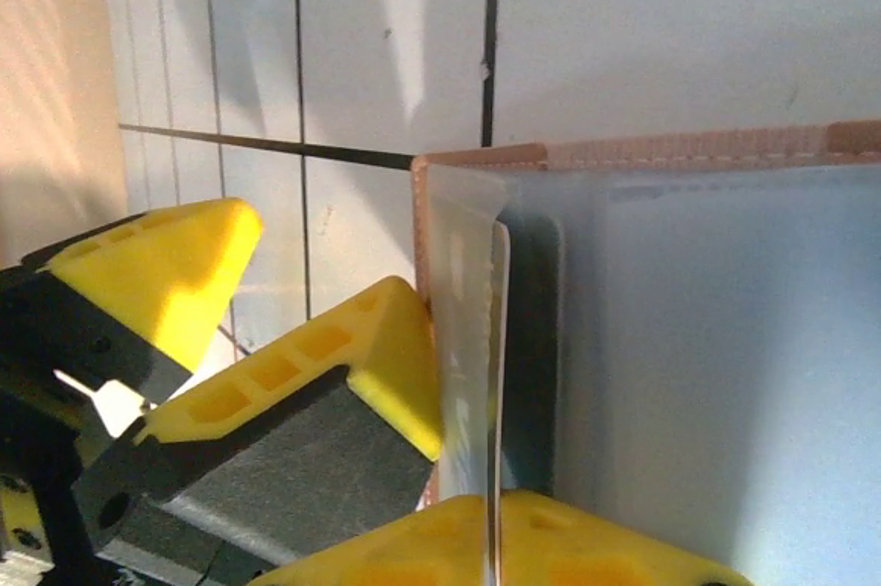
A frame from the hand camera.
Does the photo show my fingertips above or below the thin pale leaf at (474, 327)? below
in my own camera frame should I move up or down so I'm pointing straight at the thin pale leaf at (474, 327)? up
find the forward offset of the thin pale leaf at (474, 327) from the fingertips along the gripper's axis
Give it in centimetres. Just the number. 2.9
